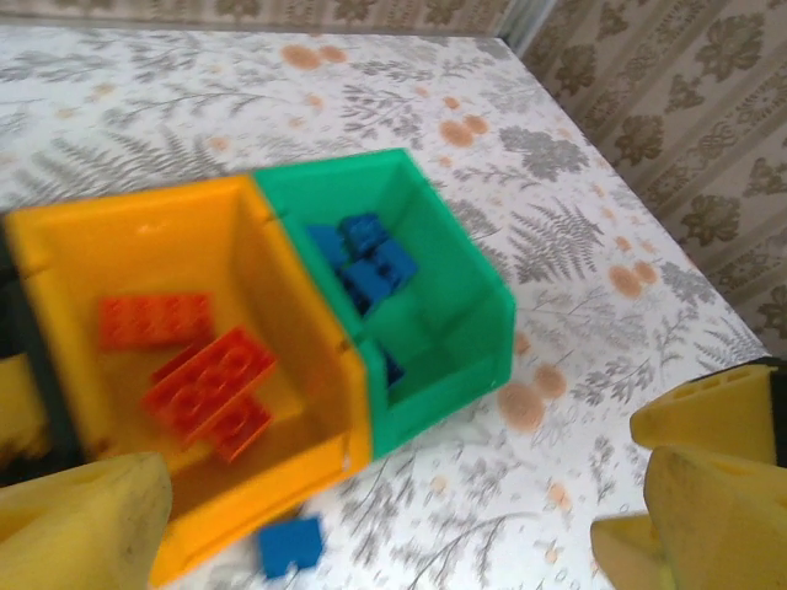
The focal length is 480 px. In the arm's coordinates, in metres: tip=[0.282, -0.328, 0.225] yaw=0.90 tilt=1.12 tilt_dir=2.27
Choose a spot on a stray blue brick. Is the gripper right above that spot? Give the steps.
Stray blue brick: pixel (292, 545)
Going straight down, the gripper lands at: (267, 568)
Gap right in the image ≈ 0.011 m
Gap up in the image ≈ 0.011 m
Image right, in the arm's axes = (cos(yaw), sin(yaw)) = (cos(0.90), sin(0.90)) = (0.622, 0.783)
Image up, in the arm's axes = (-sin(yaw), cos(yaw)) = (-0.783, 0.622)
Move = gap right × image right + gap up × image up = 0.011 × (0.622, 0.783) + 0.011 × (-0.783, 0.622) = (-0.002, 0.015) m
Target = tip + move = (0.282, -0.328) + (-0.002, 0.015) = (0.280, -0.313) m
Distance to move = √((-0.002)² + 0.015²) = 0.015 m
Lined up (within 0.02 m)? 0.015 < 0.02, so yes
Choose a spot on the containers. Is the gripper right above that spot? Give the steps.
Containers: pixel (449, 264)
Going straight down, the gripper lands at: (267, 568)
Gap right in the image ≈ 0.094 m
Gap up in the image ≈ 0.189 m
Image right, in the arm's axes = (cos(yaw), sin(yaw)) = (cos(0.90), sin(0.90)) = (0.622, 0.783)
Image up, in the arm's axes = (-sin(yaw), cos(yaw)) = (-0.783, 0.622)
Move = gap right × image right + gap up × image up = 0.094 × (0.622, 0.783) + 0.189 × (-0.783, 0.622) = (-0.090, 0.191) m
Target = tip + move = (0.282, -0.328) + (-0.090, 0.191) = (0.192, -0.137) m
Distance to move = √((-0.090)² + 0.191²) = 0.211 m
Lined up (within 0.02 m)? 0.211 ≥ 0.02, so no
